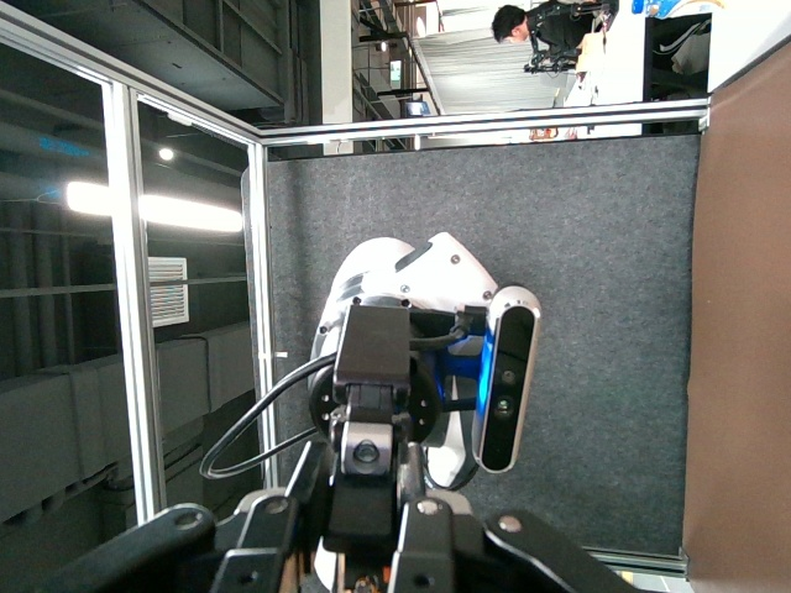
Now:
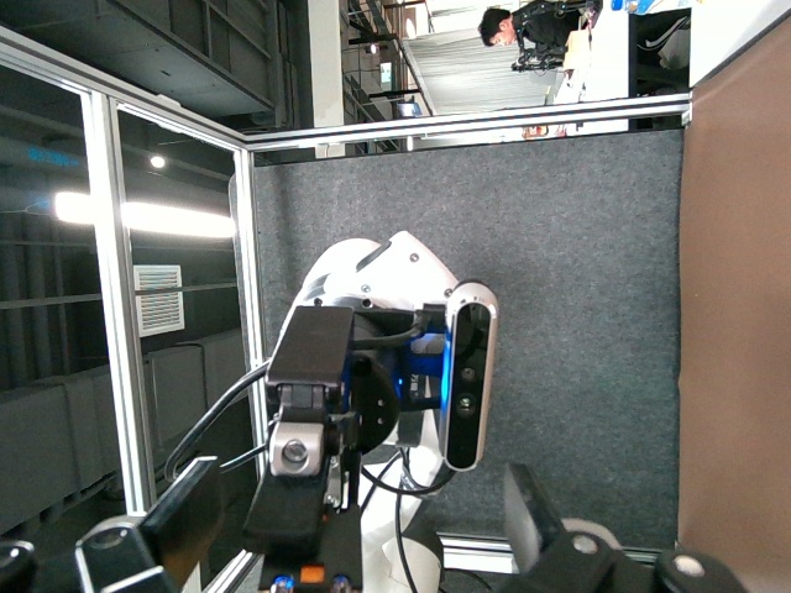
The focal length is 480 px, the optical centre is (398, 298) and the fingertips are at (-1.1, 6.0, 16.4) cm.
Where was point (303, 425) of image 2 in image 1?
[372, 425]
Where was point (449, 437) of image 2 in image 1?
[485, 439]
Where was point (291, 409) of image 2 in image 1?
[359, 409]
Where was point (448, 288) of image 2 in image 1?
[486, 290]
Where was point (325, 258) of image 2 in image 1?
[354, 256]
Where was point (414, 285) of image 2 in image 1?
[454, 287]
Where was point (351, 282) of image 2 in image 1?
[390, 282]
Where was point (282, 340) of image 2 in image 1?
[344, 339]
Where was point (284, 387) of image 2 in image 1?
[353, 387]
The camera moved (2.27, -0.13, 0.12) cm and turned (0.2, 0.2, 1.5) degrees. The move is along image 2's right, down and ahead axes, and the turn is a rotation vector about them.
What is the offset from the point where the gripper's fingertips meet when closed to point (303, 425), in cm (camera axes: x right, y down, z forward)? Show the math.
Same point in image 1: (372, 425)
Lens distortion: small
With the camera's turn undone = (372, 425) rotated by (-0.2, -0.2, -1.5) degrees = (374, 427)
Shift in x = 374 - 303 = 71 px
Pixels from centre = 374 - 398 = -24 px
Depth = (focal length * move right - pixels from centre * move ahead) / shift = (480 * 2.27 - (-24) * 0.12) / 71 = (1089.6 - (-2.88)) / 71 = 1092.48 / 71 = 15.4 cm
Right of the camera = (x - centre x) * depth / focal length = (303 - 398) * 15.4 / 480 = -3.0 cm
Down from the camera = (y - centre y) * depth / focal length = (425 - 298) * 15.4 / 480 = 4.1 cm
Offset = (right, down, depth) - fingertips = (-3.0, 4.1, 15.4) - (-1.1, 6.0, 16.4) = (-1.9, -1.9, -1.0) cm
Would the fingertips close on that exact spot? no
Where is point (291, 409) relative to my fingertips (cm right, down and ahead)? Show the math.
Same point in image 1: (359, 409)
Lens distortion: small
With the camera's turn undone = (359, 409) rotated by (-0.2, -0.2, -1.5) degrees = (360, 412)
Shift in x = 360 - 291 = 69 px
Pixels from centre = 360 - 398 = -38 px
Depth = (focal length * move right - pixels from centre * move ahead) / shift = (480 * 2.27 - (-38) * 0.12) / 69 = (1089.6 - (-4.56)) / 69 = 1094.16 / 69 = 15.9 cm
Right of the camera = (x - centre x) * depth / focal length = (291 - 398) * 15.9 / 480 = -3.5 cm
Down from the camera = (y - centre y) * depth / focal length = (409 - 298) * 15.9 / 480 = 3.7 cm
Offset = (right, down, depth) - fingertips = (-3.5, 3.7, 15.9) - (-1.1, 6.0, 16.4) = (-2.4, -2.3, -0.5) cm
Would the fingertips close on that exact spot? no
